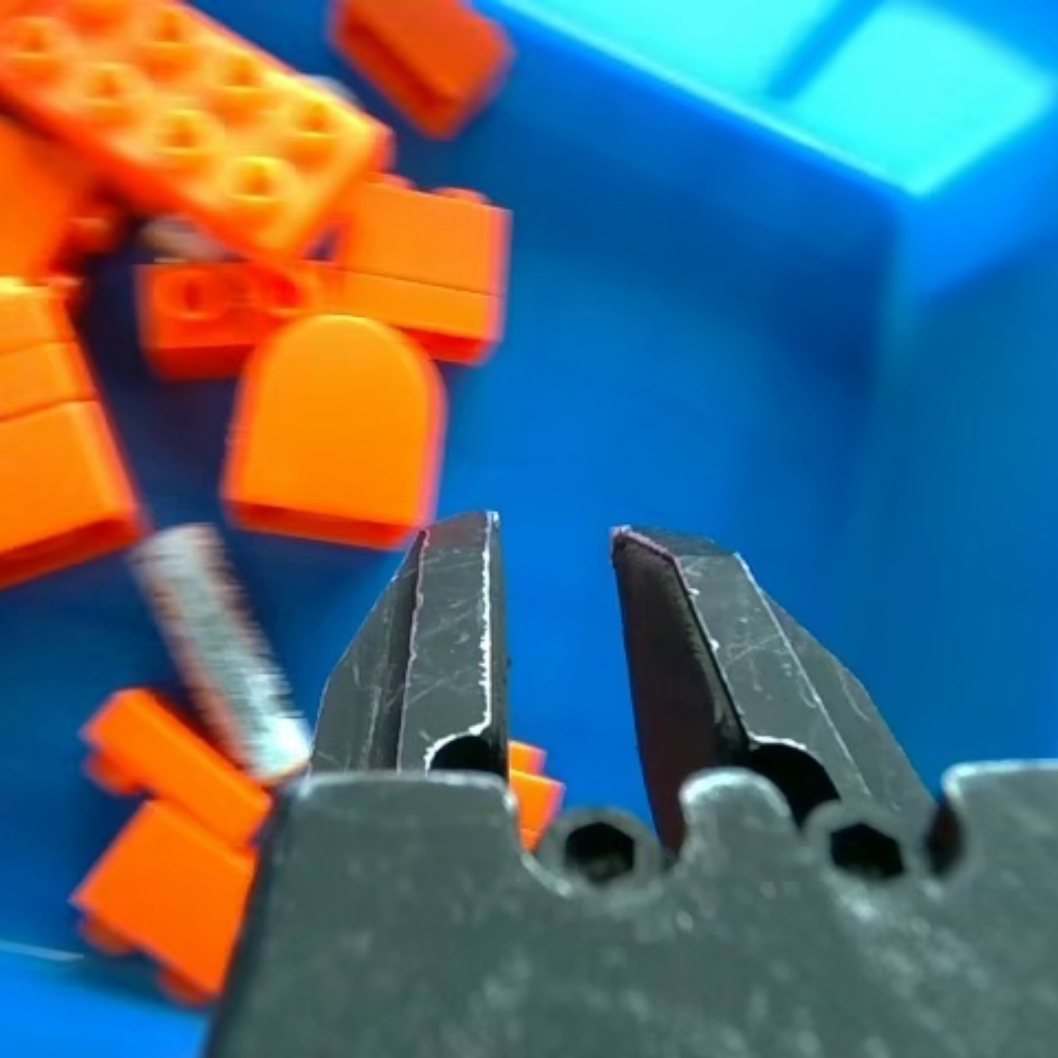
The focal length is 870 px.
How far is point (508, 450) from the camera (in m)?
0.18
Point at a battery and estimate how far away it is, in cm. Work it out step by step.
Pixel: (217, 644)
Endpoints: (182, 674), (263, 636)
Size in the image = √((263 - 182)² + (674 - 636)²) = 89 px
Physical size ≈ 1.6 cm
Distance = focal length × physical size / size in the image = 870 × 1.6 / 89 = 15.6 cm
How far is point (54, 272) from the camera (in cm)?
14.8
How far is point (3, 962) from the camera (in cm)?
13.8
